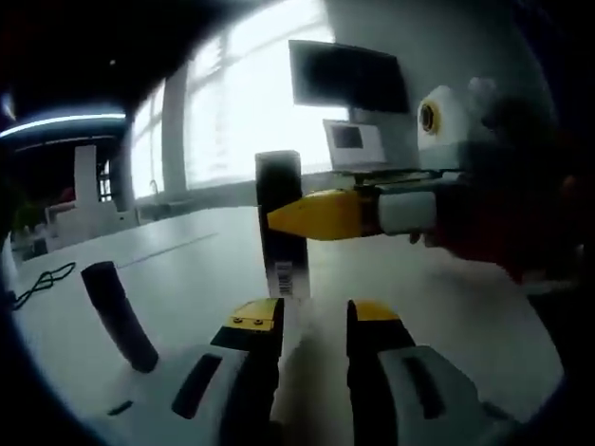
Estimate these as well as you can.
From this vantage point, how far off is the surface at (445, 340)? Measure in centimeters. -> 9.2
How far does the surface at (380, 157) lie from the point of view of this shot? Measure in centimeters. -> 95.6
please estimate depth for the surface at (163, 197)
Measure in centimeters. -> 227.4
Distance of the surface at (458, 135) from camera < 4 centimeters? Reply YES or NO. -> NO
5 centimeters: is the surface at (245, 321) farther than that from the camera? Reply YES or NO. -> YES
